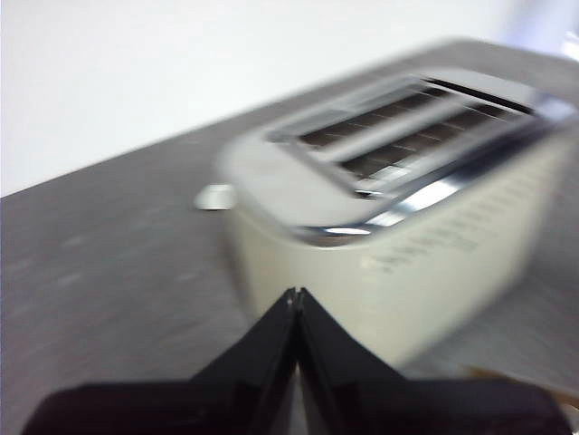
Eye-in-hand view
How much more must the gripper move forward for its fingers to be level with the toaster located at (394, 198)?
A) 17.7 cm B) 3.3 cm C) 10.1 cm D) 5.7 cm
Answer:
C)
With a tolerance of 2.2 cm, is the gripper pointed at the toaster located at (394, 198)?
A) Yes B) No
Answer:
B)
